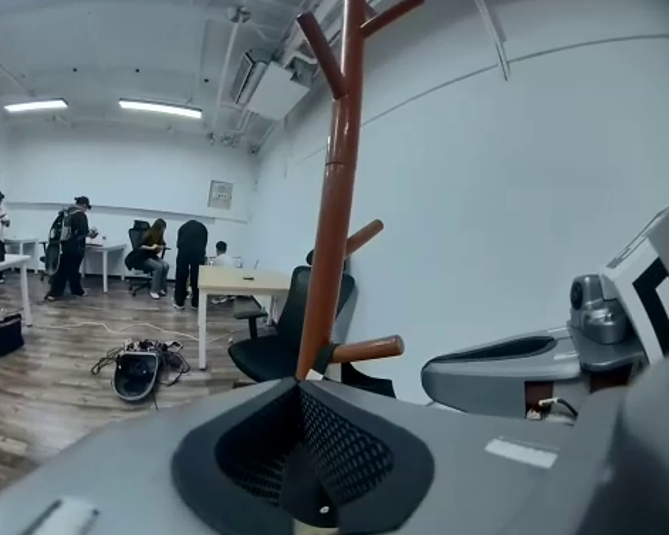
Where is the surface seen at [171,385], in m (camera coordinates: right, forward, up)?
(-1.182, 1.175, -0.883)

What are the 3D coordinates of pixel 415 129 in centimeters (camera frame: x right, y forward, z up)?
(52.1, 120.3, 84.6)

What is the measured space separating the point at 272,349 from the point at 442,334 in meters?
0.985

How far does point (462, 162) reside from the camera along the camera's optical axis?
0.973m

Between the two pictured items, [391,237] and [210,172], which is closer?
[391,237]

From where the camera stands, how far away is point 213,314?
2.731 m

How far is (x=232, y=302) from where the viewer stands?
3375mm

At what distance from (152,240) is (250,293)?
2.866 metres

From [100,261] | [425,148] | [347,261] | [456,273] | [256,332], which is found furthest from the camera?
[100,261]

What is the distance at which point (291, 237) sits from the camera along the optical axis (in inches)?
100.15

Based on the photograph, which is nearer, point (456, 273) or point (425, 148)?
point (456, 273)

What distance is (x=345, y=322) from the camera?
1.551m

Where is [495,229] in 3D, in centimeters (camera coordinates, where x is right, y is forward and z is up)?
(69.7, 84.5, 16.8)

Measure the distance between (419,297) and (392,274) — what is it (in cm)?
22.5

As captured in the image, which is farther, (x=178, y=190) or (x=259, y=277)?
(x=178, y=190)

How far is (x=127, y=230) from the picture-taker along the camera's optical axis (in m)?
3.064

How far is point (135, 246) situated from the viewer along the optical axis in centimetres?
280.2

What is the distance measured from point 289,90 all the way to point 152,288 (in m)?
3.700

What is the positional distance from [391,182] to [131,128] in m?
5.005

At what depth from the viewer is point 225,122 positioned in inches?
129.99

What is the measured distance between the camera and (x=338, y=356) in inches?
6.93

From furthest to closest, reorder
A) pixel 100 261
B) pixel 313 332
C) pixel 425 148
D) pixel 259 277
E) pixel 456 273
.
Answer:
pixel 100 261, pixel 259 277, pixel 425 148, pixel 456 273, pixel 313 332

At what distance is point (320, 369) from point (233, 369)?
6.029 ft
